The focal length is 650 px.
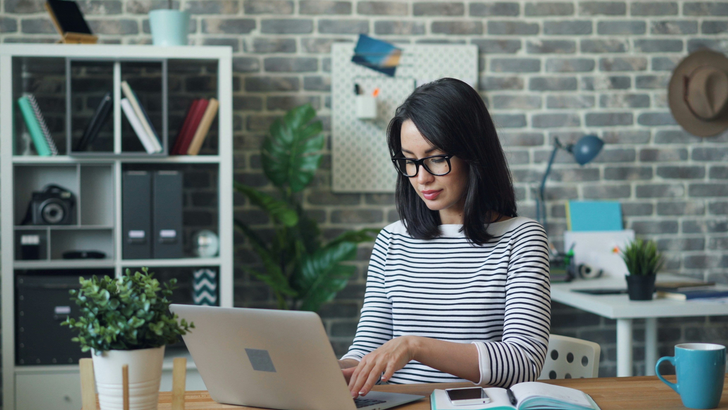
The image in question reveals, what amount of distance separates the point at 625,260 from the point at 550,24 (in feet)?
4.36

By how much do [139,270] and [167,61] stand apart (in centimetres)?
88

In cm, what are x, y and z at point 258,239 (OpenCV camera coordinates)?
(-46, 15, 289)

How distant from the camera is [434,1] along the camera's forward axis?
3.11 metres

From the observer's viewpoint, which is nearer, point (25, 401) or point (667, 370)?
point (25, 401)

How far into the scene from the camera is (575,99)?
3.18 m

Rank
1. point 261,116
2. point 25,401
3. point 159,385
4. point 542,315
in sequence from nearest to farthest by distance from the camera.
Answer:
point 159,385
point 542,315
point 25,401
point 261,116

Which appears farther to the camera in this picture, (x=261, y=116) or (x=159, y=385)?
(x=261, y=116)

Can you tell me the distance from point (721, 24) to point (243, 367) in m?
3.14

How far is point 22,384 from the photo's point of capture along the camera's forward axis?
8.27ft

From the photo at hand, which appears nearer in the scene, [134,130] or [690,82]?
[134,130]

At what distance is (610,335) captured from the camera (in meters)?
3.25

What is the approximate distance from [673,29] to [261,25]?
201 centimetres

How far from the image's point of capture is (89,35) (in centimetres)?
264

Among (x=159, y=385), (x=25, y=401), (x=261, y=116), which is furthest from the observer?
(x=261, y=116)

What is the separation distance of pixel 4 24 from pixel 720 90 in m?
3.34

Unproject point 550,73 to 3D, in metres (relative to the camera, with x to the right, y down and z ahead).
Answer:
(0.91, -0.64, 3.17)

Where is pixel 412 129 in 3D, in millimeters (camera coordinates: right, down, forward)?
(112, -174, 1503)

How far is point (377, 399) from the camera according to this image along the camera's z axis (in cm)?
116

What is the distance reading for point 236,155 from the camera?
3.04m

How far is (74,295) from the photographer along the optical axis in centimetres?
101

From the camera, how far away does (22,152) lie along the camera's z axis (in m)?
2.75

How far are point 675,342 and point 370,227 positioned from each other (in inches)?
65.8
